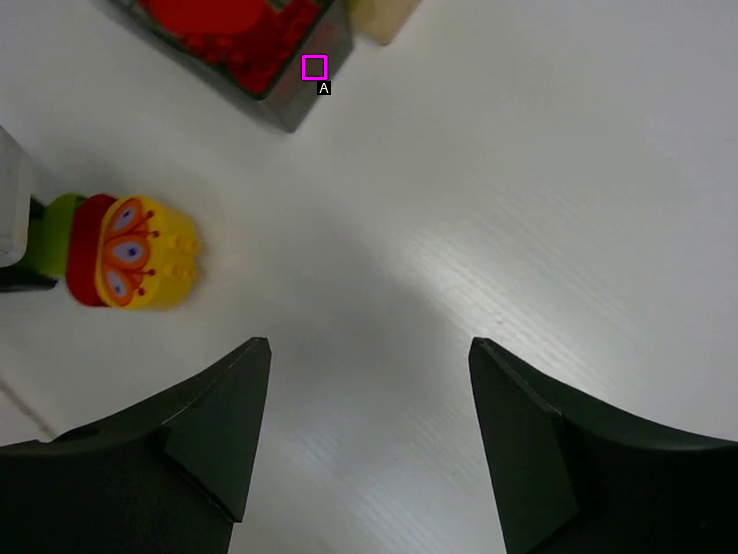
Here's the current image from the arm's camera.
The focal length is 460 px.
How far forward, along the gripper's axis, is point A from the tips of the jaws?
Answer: 18.3 cm
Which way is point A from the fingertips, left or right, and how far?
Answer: 3.2 cm to the left
